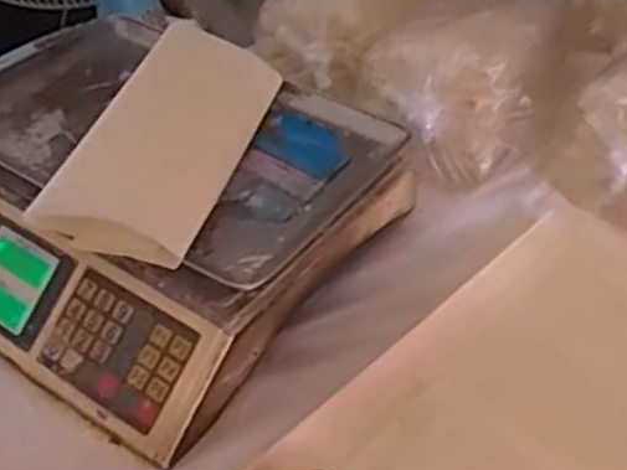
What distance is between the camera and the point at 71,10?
999 millimetres

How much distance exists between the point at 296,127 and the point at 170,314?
0.709ft

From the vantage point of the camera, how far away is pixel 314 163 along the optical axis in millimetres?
655

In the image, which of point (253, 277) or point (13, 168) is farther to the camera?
point (13, 168)

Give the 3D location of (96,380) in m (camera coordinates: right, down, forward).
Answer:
(-0.148, 0.099, 0.562)

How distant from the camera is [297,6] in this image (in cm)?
83.6

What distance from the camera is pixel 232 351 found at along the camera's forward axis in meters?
0.55

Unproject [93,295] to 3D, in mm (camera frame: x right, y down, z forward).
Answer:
(-153, 42, 572)

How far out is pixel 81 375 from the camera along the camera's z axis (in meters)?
0.56

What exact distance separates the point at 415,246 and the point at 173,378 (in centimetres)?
25.2

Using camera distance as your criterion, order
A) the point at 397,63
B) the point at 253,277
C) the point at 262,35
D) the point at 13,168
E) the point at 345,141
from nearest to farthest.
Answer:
the point at 253,277
the point at 13,168
the point at 345,141
the point at 397,63
the point at 262,35

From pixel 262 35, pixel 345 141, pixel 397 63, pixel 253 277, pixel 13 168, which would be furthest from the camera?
pixel 262 35

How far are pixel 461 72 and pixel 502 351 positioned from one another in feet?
0.82

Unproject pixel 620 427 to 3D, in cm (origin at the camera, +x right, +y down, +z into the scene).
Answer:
(20.0, 12.6, 54.5)

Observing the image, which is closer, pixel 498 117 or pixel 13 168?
pixel 13 168

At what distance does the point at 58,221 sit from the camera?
536mm

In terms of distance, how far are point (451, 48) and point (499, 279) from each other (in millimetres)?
204

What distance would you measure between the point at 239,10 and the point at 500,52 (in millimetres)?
504

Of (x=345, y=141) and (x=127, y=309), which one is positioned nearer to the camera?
(x=127, y=309)

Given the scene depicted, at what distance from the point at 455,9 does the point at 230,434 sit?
1.555 feet

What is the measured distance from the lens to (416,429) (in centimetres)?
55.0

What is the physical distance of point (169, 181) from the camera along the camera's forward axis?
546 millimetres

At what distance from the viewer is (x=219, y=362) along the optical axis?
0.54 m
